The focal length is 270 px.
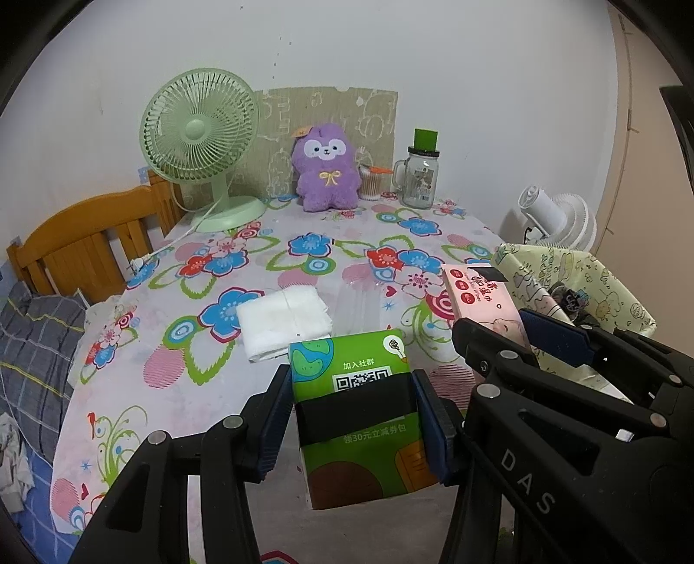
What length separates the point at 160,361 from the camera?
0.23 m

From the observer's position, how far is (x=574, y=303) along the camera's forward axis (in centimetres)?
22.3

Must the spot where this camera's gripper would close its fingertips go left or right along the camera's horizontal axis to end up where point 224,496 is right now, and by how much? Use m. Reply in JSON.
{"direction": "left", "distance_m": 0.028}

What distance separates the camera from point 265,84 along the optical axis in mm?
446

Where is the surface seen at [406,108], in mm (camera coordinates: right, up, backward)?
(146, 501, -543)

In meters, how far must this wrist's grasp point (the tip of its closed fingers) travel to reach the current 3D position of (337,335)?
0.15

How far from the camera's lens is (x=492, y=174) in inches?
27.27

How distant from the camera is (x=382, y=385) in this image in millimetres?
101

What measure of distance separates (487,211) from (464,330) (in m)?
0.84

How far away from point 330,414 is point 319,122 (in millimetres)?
656

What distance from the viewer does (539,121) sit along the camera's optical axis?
1.863 feet

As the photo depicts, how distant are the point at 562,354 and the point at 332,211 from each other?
51.7 cm

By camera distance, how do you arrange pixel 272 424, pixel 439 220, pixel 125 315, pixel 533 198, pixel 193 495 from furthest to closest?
pixel 533 198, pixel 439 220, pixel 125 315, pixel 193 495, pixel 272 424

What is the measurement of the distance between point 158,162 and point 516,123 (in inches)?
37.69

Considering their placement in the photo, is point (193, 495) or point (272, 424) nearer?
point (272, 424)

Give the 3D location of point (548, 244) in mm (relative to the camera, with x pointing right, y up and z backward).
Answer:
(625, 187, -656)

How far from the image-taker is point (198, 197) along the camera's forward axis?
0.59 meters

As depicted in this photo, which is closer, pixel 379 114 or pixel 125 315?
pixel 125 315

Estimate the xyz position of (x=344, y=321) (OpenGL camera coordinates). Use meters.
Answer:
(-0.006, -0.020, -0.293)

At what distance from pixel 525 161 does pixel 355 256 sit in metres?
0.77

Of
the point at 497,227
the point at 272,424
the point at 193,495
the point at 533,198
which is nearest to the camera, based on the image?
the point at 272,424

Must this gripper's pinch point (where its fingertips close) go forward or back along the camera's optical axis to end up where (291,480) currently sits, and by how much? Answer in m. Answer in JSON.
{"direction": "forward", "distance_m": 0.031}

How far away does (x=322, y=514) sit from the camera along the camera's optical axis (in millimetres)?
143

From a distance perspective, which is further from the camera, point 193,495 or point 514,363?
point 193,495

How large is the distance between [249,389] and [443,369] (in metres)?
0.18

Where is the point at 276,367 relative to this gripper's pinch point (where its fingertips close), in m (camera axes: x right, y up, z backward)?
(-0.070, -0.026, -0.112)

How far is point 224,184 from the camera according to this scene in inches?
18.95
